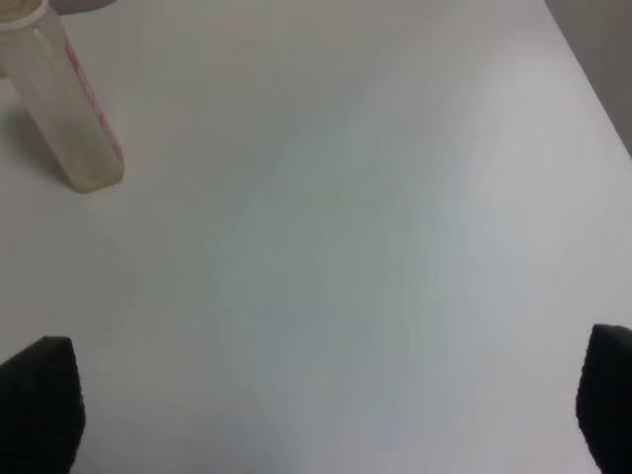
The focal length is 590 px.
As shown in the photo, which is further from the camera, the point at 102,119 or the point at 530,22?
the point at 530,22

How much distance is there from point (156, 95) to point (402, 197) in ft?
0.755

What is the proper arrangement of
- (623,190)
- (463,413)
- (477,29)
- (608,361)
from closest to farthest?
(608,361), (463,413), (623,190), (477,29)

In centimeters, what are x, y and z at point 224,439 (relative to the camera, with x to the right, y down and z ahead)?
(-4.9, 10.8, 32.6)

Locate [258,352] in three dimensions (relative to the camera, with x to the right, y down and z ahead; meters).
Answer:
(-0.033, 0.067, 0.357)

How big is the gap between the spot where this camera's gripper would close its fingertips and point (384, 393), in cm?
22.8

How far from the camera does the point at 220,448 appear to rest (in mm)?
323

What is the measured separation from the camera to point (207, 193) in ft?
1.433

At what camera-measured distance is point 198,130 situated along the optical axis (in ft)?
1.567

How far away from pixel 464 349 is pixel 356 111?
22.3 cm

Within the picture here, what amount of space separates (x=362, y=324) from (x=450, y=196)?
0.124m

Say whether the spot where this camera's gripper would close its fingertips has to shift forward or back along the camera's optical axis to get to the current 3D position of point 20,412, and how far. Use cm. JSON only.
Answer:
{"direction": "back", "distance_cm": 2.3}

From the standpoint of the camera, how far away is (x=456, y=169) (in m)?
0.443

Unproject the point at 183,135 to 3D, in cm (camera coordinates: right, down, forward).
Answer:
(-10.4, -8.4, 47.5)

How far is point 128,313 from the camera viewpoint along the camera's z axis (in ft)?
1.235

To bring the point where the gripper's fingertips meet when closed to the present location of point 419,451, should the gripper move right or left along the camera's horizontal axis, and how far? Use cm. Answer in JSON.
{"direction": "right", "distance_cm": 5.1}

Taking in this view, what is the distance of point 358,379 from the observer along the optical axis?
1.128ft

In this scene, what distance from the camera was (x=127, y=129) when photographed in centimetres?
47.9

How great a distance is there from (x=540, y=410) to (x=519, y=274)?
90 mm

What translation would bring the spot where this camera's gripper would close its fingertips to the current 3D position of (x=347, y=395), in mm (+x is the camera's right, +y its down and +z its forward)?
(14, 57, 219)

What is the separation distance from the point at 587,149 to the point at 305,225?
221mm

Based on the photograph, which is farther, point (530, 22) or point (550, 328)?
point (530, 22)

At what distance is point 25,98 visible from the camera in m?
0.367

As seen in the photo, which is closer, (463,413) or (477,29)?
(463,413)

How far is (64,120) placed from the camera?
1.255ft

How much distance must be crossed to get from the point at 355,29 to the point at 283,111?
130 millimetres

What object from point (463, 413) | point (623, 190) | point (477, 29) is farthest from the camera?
point (477, 29)
